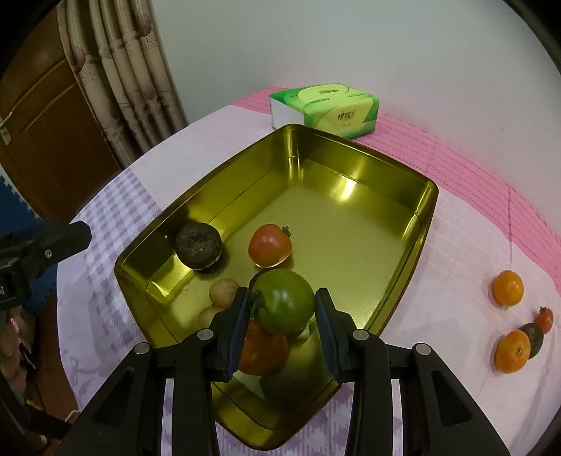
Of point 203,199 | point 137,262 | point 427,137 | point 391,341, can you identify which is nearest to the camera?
point 391,341

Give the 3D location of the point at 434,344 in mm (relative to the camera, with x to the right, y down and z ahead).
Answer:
(122, 85, 125)

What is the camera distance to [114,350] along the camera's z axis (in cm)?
14.1

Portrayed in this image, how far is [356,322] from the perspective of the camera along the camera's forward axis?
0.479 feet

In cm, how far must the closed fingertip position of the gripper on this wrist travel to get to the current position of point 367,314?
6.9

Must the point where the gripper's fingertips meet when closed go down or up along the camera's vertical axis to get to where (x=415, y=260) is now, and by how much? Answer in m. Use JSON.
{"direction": "up", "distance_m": 0.022}

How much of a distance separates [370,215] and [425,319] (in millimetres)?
111

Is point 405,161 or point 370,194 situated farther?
point 405,161

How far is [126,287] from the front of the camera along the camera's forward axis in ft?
0.435

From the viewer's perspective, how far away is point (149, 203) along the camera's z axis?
24.4cm

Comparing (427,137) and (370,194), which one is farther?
(427,137)

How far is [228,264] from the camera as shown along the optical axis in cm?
18.4

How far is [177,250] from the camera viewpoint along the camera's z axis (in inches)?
6.54

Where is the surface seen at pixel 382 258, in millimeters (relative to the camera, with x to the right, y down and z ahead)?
(87, 17, 173)

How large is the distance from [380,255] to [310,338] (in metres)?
0.092

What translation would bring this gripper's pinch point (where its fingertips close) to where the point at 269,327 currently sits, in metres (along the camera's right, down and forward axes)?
(-0.007, 0.009, -0.025)

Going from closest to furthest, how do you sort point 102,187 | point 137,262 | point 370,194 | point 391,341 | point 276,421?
1. point 276,421
2. point 391,341
3. point 137,262
4. point 370,194
5. point 102,187

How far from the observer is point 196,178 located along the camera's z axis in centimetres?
25.9

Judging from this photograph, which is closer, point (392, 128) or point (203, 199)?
point (203, 199)

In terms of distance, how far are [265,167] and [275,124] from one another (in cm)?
11.6

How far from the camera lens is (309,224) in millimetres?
199

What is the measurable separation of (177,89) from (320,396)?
119.2 centimetres

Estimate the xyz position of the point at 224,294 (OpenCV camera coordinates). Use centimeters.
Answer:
(-4.1, 4.0, 14.6)

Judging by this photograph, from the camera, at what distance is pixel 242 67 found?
46.7 cm

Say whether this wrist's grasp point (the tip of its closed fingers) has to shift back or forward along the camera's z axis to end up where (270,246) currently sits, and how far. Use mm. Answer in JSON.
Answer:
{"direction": "forward", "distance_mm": 31}

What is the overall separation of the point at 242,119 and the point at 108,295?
34.8 cm

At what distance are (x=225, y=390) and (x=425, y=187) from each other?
0.774ft
